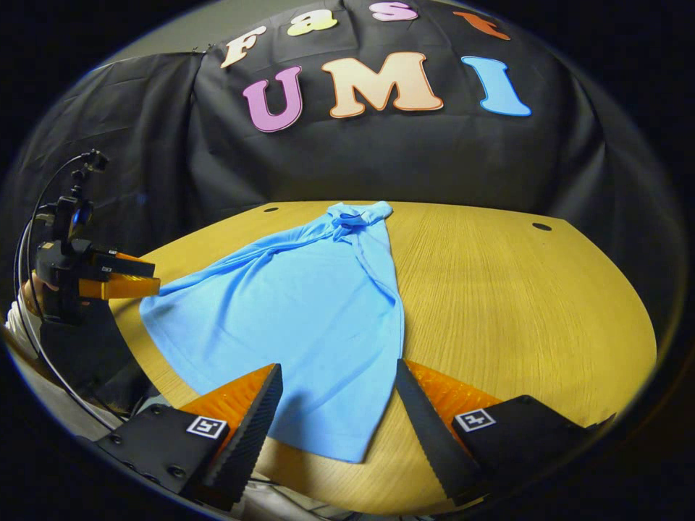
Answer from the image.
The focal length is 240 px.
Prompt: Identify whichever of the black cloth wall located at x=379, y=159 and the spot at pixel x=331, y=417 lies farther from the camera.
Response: black cloth wall located at x=379, y=159

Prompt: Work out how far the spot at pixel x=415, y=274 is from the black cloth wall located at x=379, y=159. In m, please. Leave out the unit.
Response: 0.540

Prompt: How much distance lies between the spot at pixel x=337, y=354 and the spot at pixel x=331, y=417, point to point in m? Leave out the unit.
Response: 0.068

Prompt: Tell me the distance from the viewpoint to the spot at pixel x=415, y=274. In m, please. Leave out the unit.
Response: 0.298

